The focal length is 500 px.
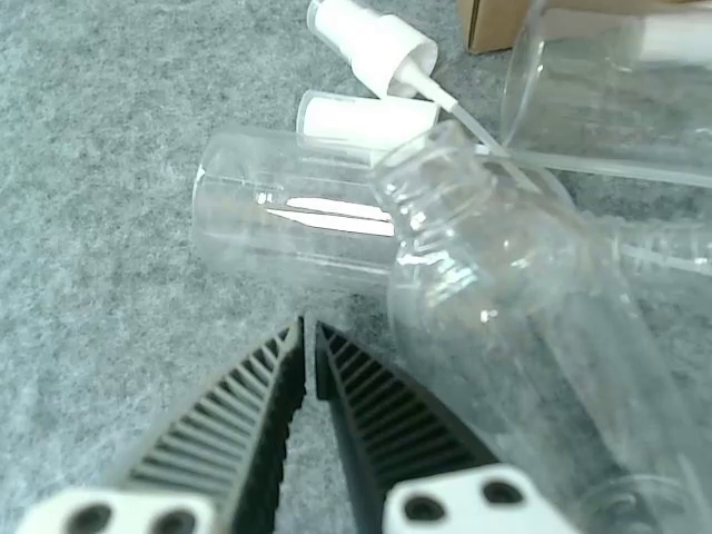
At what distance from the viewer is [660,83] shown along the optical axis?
0.152 meters

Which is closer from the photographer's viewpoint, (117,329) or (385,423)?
(385,423)

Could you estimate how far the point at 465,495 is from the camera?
0.073 m

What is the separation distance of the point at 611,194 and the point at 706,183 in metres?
0.026

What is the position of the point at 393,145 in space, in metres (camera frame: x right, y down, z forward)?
(0.012, -0.038, 0.154)

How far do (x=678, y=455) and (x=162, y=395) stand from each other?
15.0 cm

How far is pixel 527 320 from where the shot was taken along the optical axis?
0.427 feet

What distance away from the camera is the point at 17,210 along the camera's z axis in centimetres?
18.1

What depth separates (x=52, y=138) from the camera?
18.8 cm

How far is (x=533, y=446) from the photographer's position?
139 mm

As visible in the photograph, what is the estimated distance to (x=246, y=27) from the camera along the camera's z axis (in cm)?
18.8

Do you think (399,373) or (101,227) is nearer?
(399,373)

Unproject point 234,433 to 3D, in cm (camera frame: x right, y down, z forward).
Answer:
(-2.1, 2.9, 8.9)

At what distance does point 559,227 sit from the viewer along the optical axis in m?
0.138

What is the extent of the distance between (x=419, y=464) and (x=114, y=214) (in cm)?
13.9

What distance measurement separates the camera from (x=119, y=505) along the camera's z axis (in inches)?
2.74

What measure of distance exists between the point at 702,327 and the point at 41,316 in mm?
206

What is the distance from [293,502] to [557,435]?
0.260ft

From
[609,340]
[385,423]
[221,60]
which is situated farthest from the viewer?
[221,60]

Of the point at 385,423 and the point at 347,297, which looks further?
the point at 347,297

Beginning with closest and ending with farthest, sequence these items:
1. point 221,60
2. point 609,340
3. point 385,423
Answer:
point 385,423 < point 609,340 < point 221,60

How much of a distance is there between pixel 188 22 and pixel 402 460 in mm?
180

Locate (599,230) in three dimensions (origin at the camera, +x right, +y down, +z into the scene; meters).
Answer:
(0.070, -0.011, 0.144)
